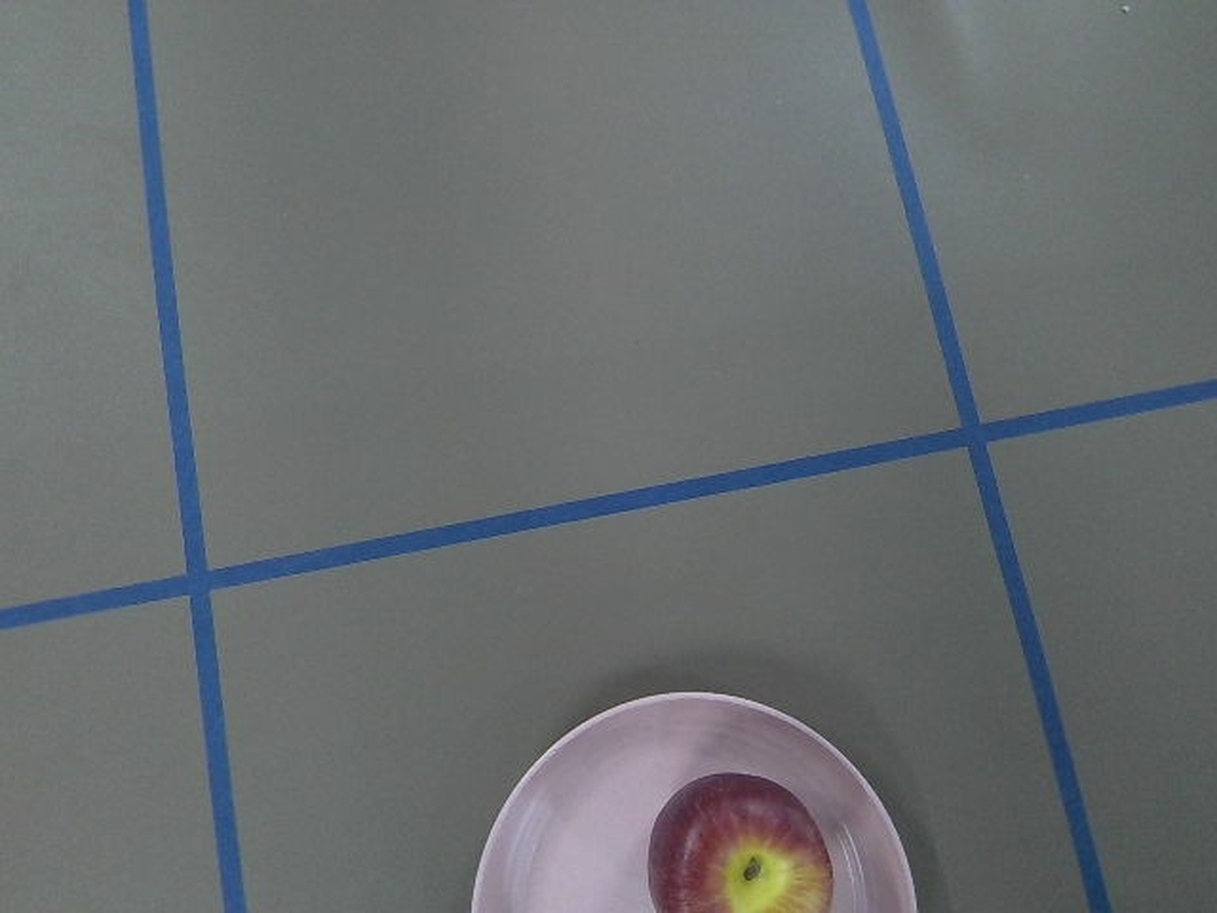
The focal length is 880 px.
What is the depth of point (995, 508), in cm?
45.6
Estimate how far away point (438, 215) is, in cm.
47.7
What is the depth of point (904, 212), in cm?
48.3
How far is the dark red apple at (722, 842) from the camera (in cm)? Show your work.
Actual size ≈ 7.1 cm
Endpoints: (651, 842), (824, 842)
Size in the image = 824 - 651 = 173 px
Distance = focal length · actual size / size in the image = 880 · 7.1 / 173 = 36.1 cm
